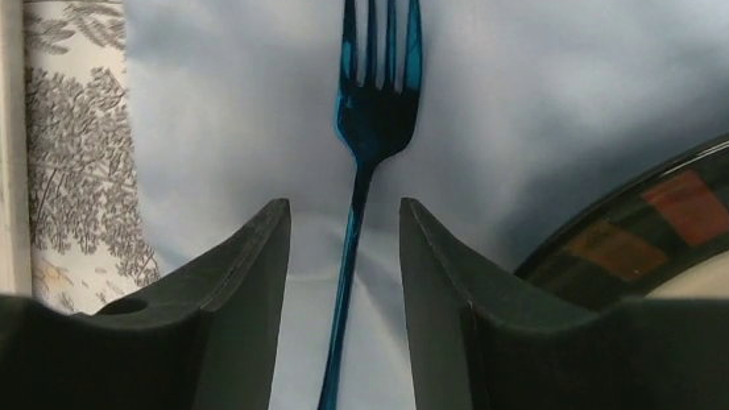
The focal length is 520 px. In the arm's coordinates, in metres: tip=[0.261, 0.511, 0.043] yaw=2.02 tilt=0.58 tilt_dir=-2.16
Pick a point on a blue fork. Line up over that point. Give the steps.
Blue fork: pixel (376, 110)
Where the gripper would land: (357, 191)
Gap right in the picture ~ 0.005 m
Gap up in the picture ~ 0.027 m
Picture right, in the arm's axes = (cos(yaw), sin(yaw)) = (cos(2.02), sin(2.02)) = (-0.434, 0.901)
Picture up, in the arm's axes = (-sin(yaw), cos(yaw)) = (-0.901, -0.434)
Move = gap right * picture right + gap up * picture up = 0.005 * (-0.434, 0.901) + 0.027 * (-0.901, -0.434) = (-0.026, -0.007) m
Target = tip + move = (0.261, 0.511) + (-0.026, -0.007) = (0.235, 0.504) m
Length of the move = sqrt((-0.026)**2 + (-0.007)**2) = 0.027 m
Lined up already (within 0.02 m)? 0.027 >= 0.02, so no
